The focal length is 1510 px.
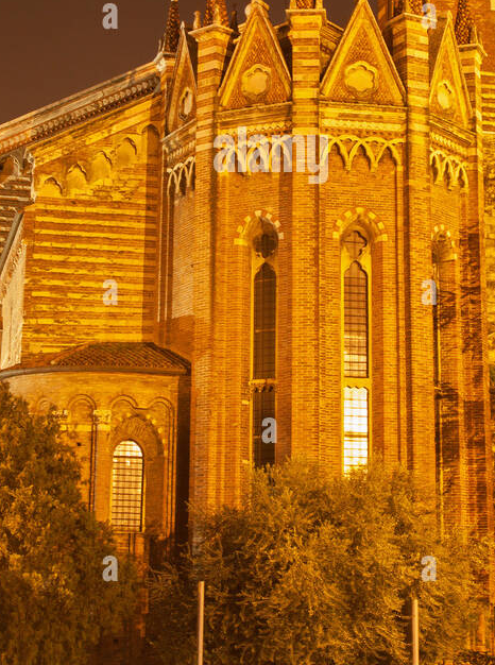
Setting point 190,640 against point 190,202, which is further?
point 190,202

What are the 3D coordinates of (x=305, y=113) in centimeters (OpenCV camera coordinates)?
(169, -640, 4381)

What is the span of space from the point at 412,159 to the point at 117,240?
33.8 feet

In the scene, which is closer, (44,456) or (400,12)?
(44,456)

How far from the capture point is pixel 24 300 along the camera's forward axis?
48.3 m

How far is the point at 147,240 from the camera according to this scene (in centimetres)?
4864

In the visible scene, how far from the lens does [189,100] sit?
4690 cm

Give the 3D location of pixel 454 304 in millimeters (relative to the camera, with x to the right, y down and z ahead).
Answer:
(6226, -851, 45562)

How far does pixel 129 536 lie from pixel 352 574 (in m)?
8.47

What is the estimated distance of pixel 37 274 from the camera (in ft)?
158

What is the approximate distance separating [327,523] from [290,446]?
189 inches

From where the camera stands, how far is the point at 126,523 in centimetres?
4408

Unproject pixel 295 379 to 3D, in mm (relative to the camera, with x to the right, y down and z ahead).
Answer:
(1348, 1304, 42338)

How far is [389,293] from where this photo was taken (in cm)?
4360

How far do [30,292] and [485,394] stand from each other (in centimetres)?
1463

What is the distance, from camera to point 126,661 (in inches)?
1639

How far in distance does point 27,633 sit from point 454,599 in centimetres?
1097

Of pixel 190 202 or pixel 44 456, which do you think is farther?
pixel 190 202

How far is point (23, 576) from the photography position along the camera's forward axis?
35906 millimetres

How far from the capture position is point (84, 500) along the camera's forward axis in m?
43.0

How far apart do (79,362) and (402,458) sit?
971 centimetres
